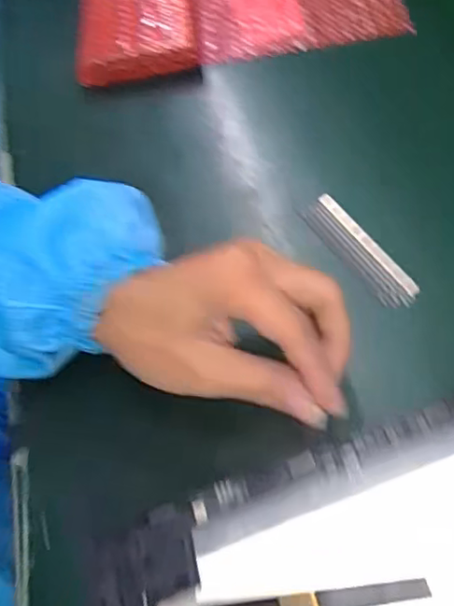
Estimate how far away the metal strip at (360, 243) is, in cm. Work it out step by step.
Edges: (311, 203), (410, 305)
Real size ~ 8.8 cm
Apparent size = sqrt((410 - 311)**2 + (305 - 203)**2) = 142 px
Focal length ~ 580 px
Depth = focal length * real size / apparent size = 580 * 8.8 / 142 = 35.9 cm
